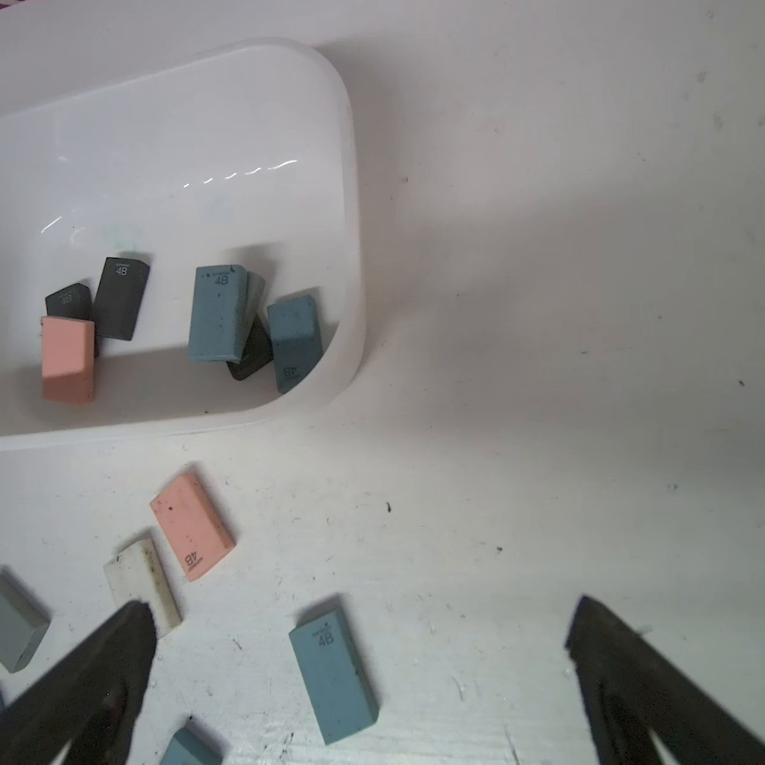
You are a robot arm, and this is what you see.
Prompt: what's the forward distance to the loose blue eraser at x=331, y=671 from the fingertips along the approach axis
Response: 5.2 cm

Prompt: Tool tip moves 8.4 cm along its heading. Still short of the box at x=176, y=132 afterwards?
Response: Yep

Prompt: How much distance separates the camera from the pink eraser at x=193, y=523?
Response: 21.6 cm

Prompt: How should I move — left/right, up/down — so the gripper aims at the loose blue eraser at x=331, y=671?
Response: Left 1.4 cm, down 10.4 cm

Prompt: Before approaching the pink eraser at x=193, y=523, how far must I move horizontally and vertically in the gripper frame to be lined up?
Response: Left 8.5 cm, down 6.9 cm

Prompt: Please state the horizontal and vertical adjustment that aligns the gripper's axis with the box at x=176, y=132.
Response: Left 10.1 cm, up 9.5 cm

